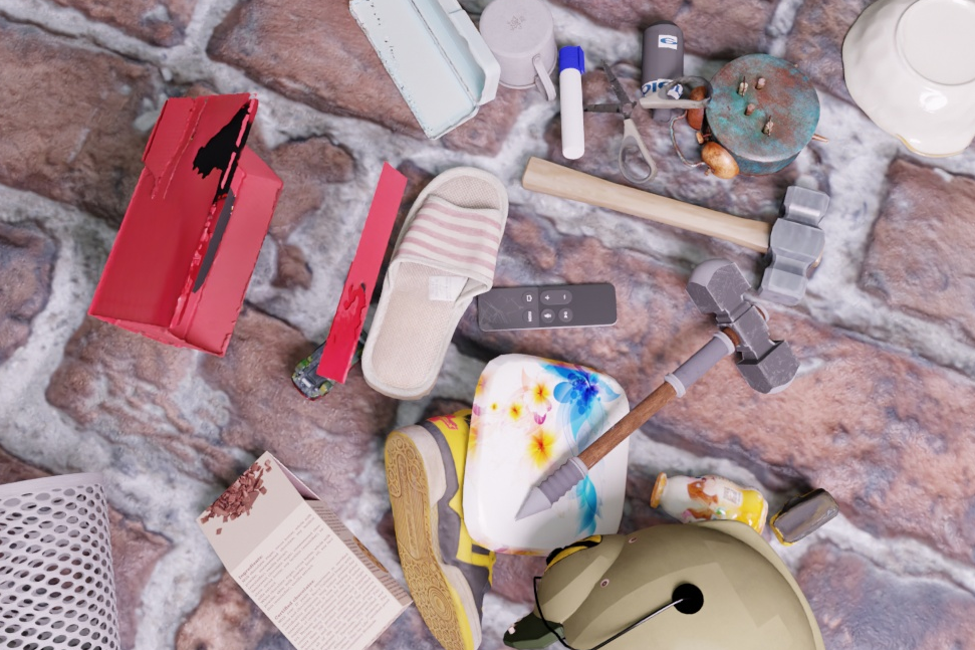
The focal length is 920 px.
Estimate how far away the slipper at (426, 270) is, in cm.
95.3
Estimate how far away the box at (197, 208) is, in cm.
81.7
